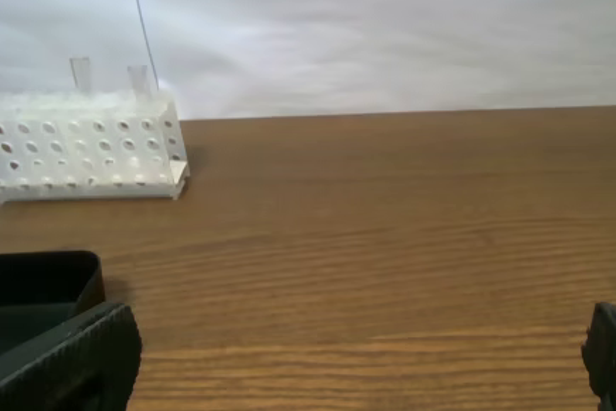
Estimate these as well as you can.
(1) How far ahead of the fingertips is the white perforated plastic rack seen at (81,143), measured along the gripper's pointing direction? Tell me briefly.
Solution: 28.9 cm forward.
(2) How far apart sideways are the gripper tips and the white perforated plastic rack, and in what direction? Tell me briefly.
Solution: I'd say 27.7 cm left.
